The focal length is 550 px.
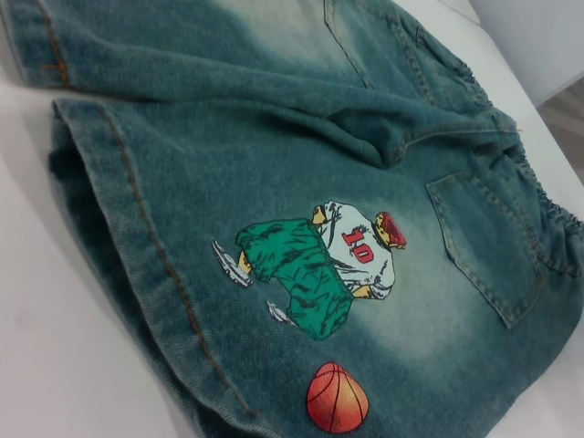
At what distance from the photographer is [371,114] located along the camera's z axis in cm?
34.8

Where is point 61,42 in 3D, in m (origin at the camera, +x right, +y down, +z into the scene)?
(-0.084, -0.067, 0.209)

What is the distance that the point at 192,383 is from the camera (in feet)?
0.626

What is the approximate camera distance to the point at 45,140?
0.659ft

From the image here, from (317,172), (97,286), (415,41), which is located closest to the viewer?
(97,286)

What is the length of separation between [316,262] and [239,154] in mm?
65

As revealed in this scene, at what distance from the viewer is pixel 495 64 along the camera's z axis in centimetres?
81.9

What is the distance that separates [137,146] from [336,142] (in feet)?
0.492

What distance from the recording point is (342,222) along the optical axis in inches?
12.12

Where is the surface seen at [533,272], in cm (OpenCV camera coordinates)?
(20.1, 4.1, 45.7)

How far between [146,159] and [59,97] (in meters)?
0.040

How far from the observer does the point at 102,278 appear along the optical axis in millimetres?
189

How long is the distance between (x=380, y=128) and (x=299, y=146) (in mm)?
76

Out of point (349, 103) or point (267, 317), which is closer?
point (267, 317)

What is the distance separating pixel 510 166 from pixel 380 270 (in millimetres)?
298

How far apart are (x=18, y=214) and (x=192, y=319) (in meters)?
0.068

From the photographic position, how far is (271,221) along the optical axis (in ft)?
0.861

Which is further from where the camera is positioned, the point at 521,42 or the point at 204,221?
the point at 521,42

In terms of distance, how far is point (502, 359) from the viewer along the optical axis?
35.4cm

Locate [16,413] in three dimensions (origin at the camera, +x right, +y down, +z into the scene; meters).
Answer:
(-0.073, 0.052, 0.153)

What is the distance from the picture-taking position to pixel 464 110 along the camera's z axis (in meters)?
0.544

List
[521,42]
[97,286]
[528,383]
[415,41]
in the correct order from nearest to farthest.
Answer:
1. [97,286]
2. [528,383]
3. [415,41]
4. [521,42]

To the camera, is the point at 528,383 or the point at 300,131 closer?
the point at 300,131
